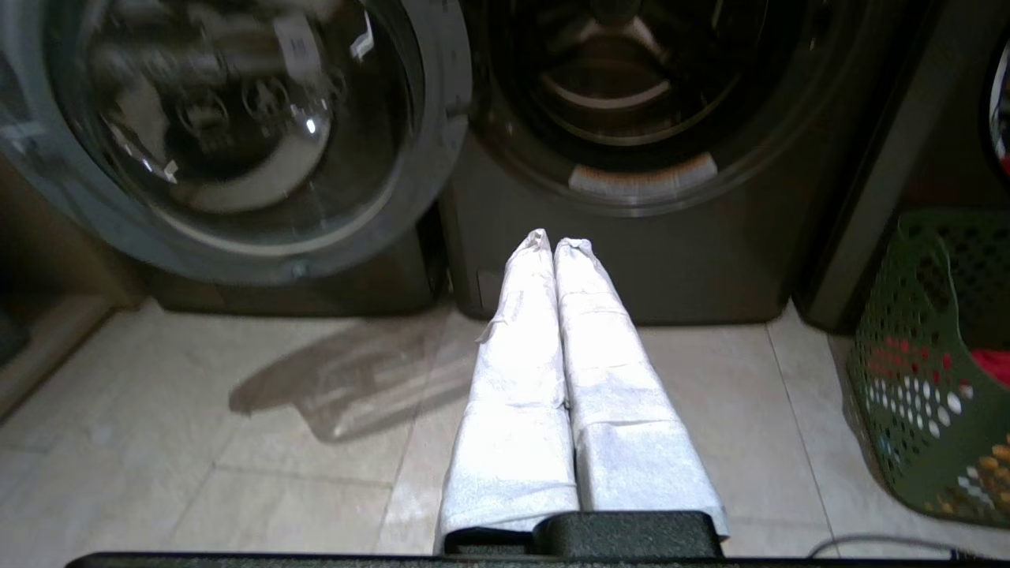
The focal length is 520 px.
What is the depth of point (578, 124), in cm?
83.9
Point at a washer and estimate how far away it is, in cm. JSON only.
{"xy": [710, 77], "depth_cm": 78.7}
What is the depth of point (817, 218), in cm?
87.6
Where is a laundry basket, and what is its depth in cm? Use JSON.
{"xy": [934, 403], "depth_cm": 64.9}
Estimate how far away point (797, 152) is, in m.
0.79
